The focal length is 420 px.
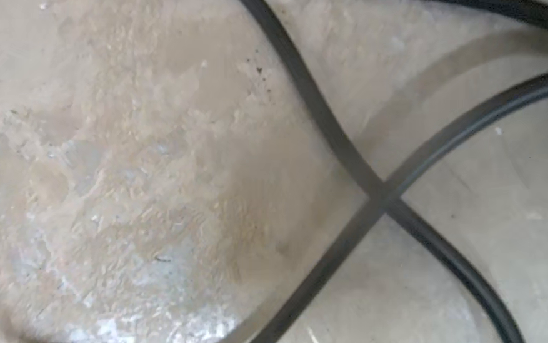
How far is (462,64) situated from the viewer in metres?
0.12

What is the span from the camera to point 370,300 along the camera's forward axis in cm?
12.5

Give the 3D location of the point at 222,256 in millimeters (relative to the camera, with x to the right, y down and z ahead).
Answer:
(-16, 24, 125)

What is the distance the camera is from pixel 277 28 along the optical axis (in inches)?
4.62

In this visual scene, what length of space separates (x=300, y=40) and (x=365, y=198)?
4.5 centimetres

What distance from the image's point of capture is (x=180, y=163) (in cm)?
12.3

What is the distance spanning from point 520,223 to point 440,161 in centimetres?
2.7

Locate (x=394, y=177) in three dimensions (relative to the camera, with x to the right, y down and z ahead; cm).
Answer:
(3.3, 0.2, 12.2)

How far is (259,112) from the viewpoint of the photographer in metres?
0.12

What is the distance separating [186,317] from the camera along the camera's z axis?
0.13 metres

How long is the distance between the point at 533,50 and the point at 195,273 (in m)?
0.11

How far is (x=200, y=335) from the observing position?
0.418 ft

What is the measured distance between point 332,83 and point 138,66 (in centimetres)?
5.6

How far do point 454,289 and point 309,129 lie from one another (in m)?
0.06

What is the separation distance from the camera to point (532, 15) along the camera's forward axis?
0.12m

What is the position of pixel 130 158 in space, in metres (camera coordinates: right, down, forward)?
(-0.044, -0.004, 0.123)

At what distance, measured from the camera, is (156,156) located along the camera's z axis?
12.3 cm

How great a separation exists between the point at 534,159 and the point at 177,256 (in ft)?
0.34
